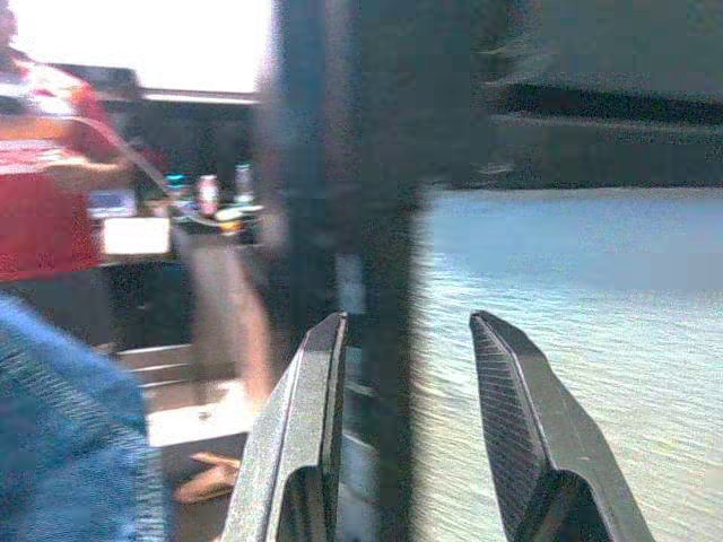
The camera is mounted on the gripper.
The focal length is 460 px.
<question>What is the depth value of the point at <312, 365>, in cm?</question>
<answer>8.4cm</answer>
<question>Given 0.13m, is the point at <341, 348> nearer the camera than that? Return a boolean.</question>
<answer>true</answer>
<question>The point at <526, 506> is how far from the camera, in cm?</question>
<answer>7.2cm</answer>
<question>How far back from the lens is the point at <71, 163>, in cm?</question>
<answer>96.8cm</answer>
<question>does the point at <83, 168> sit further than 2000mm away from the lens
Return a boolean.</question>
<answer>false</answer>
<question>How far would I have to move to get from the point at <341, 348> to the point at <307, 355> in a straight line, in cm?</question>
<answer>0.8cm</answer>
